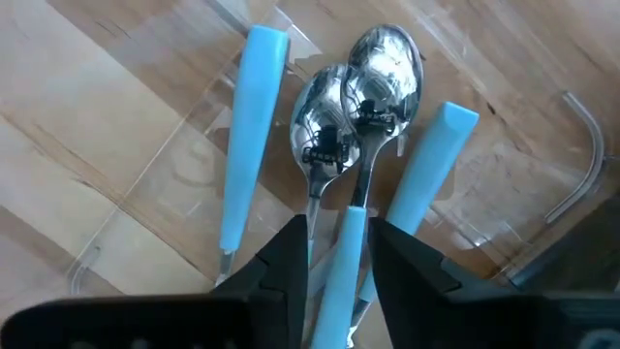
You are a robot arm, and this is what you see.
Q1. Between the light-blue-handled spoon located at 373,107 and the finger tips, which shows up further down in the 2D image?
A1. the finger tips

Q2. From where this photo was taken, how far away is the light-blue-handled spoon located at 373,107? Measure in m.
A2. 0.115 m

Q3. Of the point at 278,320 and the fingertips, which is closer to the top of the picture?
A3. the fingertips

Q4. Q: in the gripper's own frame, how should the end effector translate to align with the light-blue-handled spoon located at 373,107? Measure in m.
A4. right: 0.010 m, then up: 0.038 m

